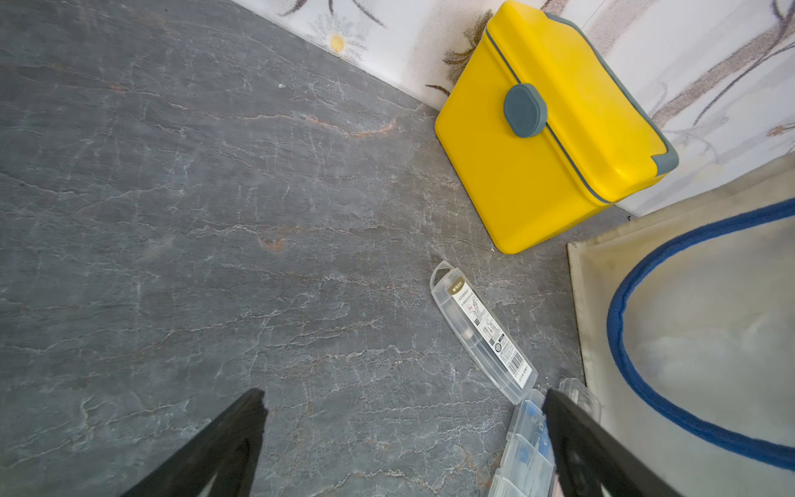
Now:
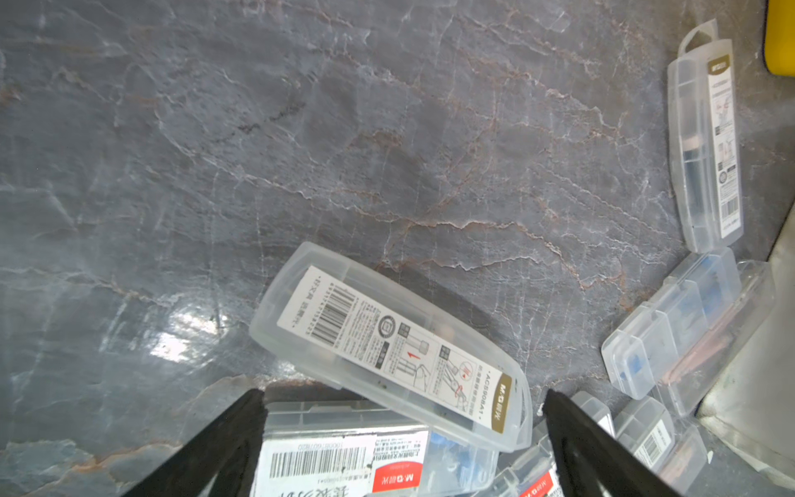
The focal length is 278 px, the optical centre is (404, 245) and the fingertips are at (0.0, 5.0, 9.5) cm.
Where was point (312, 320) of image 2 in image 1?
out of view
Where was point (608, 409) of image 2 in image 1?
out of view
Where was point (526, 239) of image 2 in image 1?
[366, 481]
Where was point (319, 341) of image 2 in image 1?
out of view
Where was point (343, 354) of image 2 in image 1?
out of view
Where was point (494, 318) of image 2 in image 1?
out of view
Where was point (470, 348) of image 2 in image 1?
out of view
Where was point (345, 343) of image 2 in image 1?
out of view
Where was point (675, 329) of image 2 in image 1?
[528, 485]
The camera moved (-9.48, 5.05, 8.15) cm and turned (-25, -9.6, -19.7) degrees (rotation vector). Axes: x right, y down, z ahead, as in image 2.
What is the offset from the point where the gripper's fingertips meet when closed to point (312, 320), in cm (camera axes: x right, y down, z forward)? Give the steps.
Same point in image 1: out of view, so can't triangulate
Depth ≈ 10.3 cm
Right of the camera ≈ -3.4 cm
Down from the camera ≈ 2.6 cm
Offset = (right, down, depth) − fingertips = (-3.4, 2.6, 10.3) − (0.0, 5.0, 9.5) = (-3.4, -2.4, 0.8) cm
Would closing now pinch that exact spot? no
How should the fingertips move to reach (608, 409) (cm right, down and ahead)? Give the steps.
Same point in image 1: out of view, so can't triangulate
Depth ≈ 18.5 cm
Right of the camera ≈ 13.6 cm
Down from the camera ≈ 10.2 cm
Offset = (right, down, depth) − fingertips = (13.6, 10.2, 18.5) − (0.0, 5.0, 9.5) = (13.6, 5.2, 9.0) cm
Would closing now pinch that exact spot? no
